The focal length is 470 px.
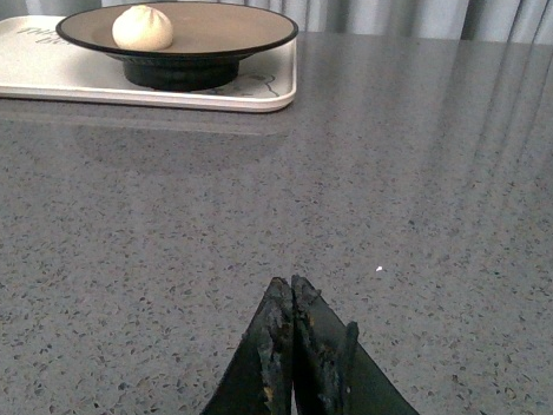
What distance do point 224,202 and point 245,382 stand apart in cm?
20.7

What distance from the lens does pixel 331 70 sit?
19.89 inches

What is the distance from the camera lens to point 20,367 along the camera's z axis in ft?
0.559

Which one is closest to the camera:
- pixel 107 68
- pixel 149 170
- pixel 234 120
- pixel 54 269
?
pixel 54 269

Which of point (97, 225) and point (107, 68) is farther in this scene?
point (107, 68)

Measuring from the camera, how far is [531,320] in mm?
211

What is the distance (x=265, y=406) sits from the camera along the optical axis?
0.065 metres

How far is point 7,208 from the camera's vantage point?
0.836ft

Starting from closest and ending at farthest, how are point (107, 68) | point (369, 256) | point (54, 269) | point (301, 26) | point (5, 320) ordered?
point (5, 320), point (54, 269), point (369, 256), point (107, 68), point (301, 26)

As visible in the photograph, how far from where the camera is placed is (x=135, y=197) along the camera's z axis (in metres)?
0.272

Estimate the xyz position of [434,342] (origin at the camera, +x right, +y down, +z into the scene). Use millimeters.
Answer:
(63, 54, 196)

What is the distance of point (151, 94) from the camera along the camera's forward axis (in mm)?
376

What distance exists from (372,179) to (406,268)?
87 mm

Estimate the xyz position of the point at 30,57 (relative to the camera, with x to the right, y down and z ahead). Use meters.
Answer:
(-0.275, -0.168, 0.496)

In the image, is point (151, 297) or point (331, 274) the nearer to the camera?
point (151, 297)

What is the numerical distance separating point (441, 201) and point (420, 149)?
0.071 m

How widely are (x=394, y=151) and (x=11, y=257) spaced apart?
0.836 ft

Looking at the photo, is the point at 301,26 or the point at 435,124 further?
the point at 301,26

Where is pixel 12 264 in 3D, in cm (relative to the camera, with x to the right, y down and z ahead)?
(-12.6, 2.8, 21.6)

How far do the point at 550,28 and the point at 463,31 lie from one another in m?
0.105

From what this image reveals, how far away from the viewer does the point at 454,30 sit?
65.6 centimetres

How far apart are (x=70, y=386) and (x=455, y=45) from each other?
0.620m

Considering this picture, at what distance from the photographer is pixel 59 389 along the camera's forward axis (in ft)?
0.538
